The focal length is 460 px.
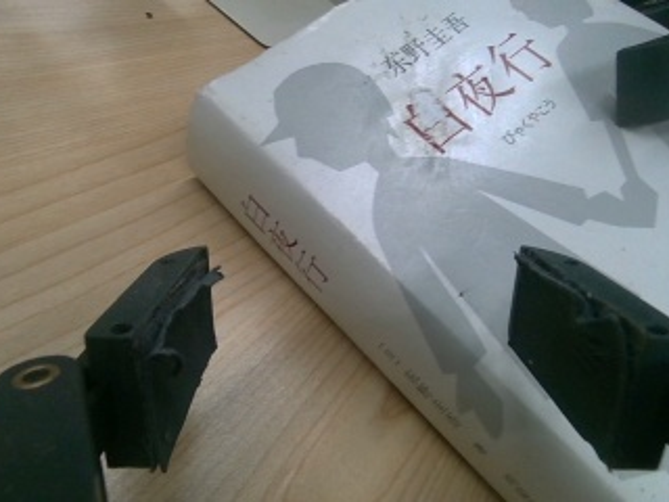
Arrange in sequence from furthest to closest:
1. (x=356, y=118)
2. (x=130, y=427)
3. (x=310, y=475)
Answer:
(x=356, y=118), (x=310, y=475), (x=130, y=427)

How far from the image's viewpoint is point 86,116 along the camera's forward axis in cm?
17.4

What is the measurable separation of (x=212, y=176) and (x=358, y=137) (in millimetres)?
52

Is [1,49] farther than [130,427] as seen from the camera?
Yes

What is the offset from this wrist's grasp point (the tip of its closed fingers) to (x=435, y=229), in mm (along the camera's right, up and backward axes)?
(25, 14, -21)

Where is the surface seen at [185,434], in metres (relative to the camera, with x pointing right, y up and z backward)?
(-0.040, -0.048, -0.118)

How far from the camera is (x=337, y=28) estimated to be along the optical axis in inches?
6.28

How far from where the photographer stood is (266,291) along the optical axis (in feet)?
0.502

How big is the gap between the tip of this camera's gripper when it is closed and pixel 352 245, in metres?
0.018

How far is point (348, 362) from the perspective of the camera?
14.7 cm

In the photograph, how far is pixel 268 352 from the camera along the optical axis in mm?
140

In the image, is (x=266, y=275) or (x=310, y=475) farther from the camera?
(x=266, y=275)

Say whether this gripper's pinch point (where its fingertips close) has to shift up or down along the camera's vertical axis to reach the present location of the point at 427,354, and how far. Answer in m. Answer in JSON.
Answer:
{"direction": "down", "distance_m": 0.021}

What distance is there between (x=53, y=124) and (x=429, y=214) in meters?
0.143

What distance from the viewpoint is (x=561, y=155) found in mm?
148

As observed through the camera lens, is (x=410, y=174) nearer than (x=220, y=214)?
Yes

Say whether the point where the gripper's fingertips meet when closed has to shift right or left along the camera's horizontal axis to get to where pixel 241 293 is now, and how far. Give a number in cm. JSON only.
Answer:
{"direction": "left", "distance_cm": 3.5}

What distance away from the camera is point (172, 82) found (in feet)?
0.668

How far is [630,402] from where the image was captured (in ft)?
0.217

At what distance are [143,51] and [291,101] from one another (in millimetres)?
110

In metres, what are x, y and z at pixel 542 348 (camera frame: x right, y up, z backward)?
(0.040, -0.019, -0.089)

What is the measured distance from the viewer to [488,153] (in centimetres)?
14.7

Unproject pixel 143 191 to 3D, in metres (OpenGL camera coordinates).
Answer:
(-0.069, 0.022, -0.161)

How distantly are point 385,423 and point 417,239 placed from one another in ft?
0.187

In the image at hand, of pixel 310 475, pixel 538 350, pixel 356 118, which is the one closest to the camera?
pixel 538 350

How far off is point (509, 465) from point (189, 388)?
90 mm

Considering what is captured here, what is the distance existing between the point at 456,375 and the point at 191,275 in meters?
0.077
